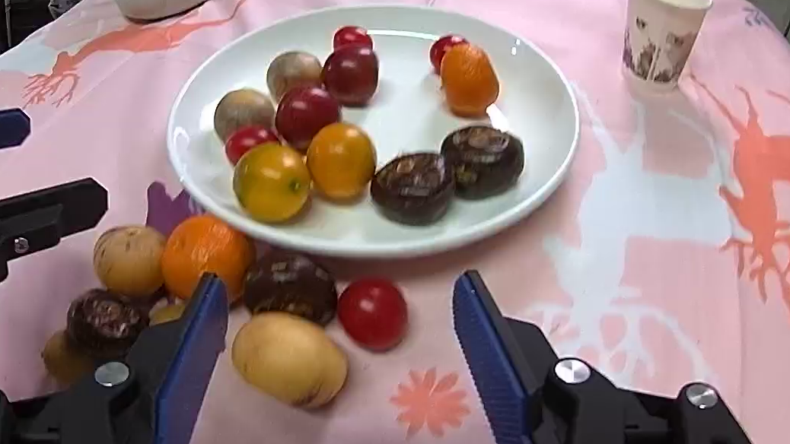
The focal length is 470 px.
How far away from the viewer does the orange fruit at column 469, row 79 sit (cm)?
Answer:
28.2
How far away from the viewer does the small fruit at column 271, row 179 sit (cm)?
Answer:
22.0
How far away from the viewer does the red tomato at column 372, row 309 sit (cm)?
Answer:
18.9
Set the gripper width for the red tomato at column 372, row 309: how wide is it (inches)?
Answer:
1.1
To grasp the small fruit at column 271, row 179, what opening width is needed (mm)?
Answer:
38
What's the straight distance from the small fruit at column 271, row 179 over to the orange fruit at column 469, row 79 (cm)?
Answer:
14.2
